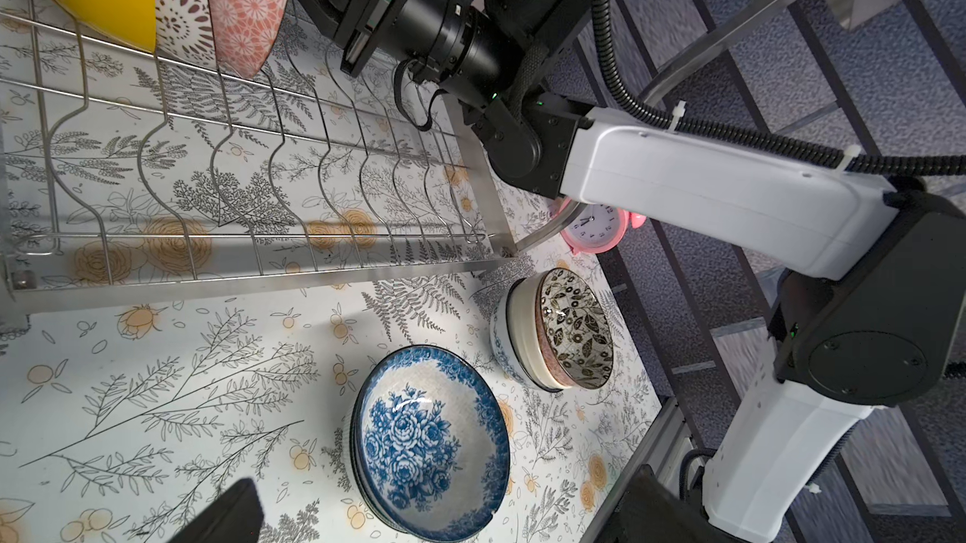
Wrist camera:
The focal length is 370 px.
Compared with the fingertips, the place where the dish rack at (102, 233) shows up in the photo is higher.
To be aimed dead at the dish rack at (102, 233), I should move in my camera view up.
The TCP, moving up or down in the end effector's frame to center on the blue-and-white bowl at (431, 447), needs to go 0.153 meters down.
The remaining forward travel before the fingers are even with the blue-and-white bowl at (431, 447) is 0.144 meters.
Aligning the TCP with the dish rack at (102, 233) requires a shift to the left.
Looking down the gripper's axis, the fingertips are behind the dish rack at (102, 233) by 0.152 meters.
